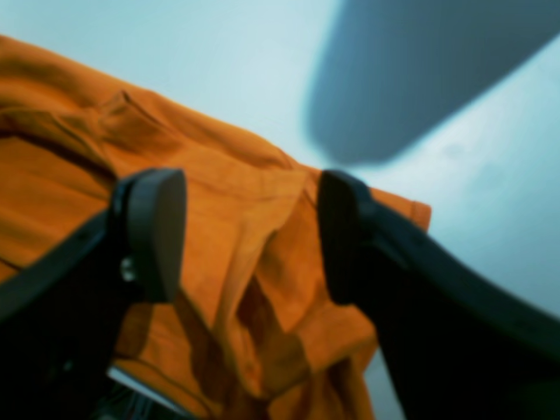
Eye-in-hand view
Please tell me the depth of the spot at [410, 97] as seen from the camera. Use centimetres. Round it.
About 21 centimetres.
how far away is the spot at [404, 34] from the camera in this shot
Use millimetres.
About 215 millimetres.
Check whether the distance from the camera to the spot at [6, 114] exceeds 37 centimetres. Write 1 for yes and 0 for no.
0
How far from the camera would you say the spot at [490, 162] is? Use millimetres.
About 201 millimetres.
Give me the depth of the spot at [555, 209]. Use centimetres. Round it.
About 20 centimetres.
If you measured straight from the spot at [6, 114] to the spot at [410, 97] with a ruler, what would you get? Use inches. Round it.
About 10 inches.
